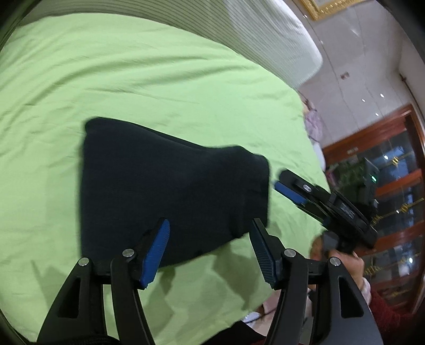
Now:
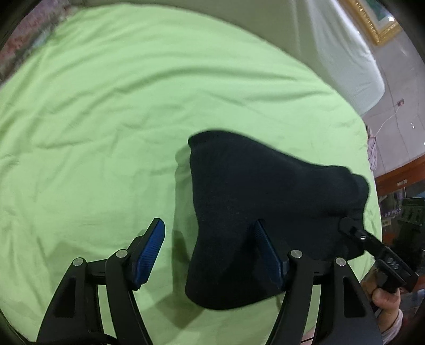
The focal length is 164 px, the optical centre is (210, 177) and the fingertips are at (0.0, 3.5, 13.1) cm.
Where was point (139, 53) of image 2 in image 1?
[46, 65]
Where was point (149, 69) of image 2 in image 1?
[52, 78]
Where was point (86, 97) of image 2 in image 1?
[7, 115]
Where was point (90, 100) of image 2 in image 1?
[9, 117]
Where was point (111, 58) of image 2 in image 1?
[25, 75]
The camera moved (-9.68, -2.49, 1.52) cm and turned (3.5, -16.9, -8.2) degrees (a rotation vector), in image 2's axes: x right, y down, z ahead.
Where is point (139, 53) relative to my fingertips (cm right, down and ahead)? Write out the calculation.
In image 1: (46, 65)
Lens distortion: too large to triangulate
Depth by eye: about 18.5 cm
Right of the camera: about -11.4 cm
Down from the camera: about -19.7 cm
From the fingertips = (right, down, depth) - fingertips = (-11.4, -19.7, 18.5) - (0.0, 3.5, 13.1) = (-11.4, -23.2, 5.4) cm
If I closed now, would that point be between the fingertips? no
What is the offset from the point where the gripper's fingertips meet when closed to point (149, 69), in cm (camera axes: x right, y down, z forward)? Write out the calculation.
In image 1: (52, 78)
Lens distortion: too large to triangulate
Depth by eye: about 19.2 cm
Right of the camera: about -9.0 cm
Down from the camera: about -16.1 cm
From the fingertips = (right, down, depth) - fingertips = (-9.0, -16.1, 19.2) - (0.0, 3.5, 13.1) = (-9.0, -19.6, 6.1) cm
If I closed now, would that point be between the fingertips? no
